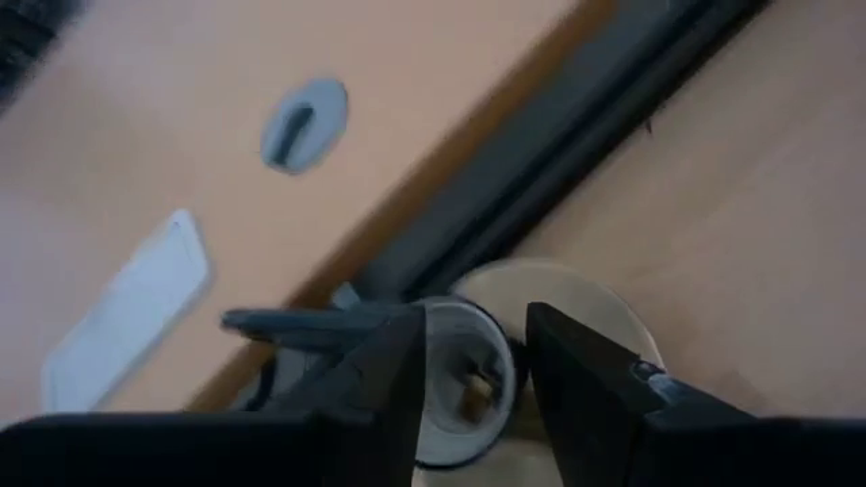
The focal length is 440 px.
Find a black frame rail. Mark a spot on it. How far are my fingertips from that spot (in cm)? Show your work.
Where the fingertips would meet: pixel (476, 323), depth ~ 11.0 cm
Black frame rail: pixel (568, 149), depth ~ 17.0 cm
Forward = object depth - fingertip depth = 17.0 - 11.0 = 6.0 cm
Right of the fingertips ~ 4.1 cm
Down from the fingertips ~ -5.7 cm
Total distance = sqrt(forward**2 + right**2 + down**2) = sqrt(6.0**2 + 4.1**2 + (-5.7)**2) = 9.2 cm
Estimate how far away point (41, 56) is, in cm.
63.5
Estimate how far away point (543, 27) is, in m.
0.202
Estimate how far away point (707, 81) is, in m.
0.163
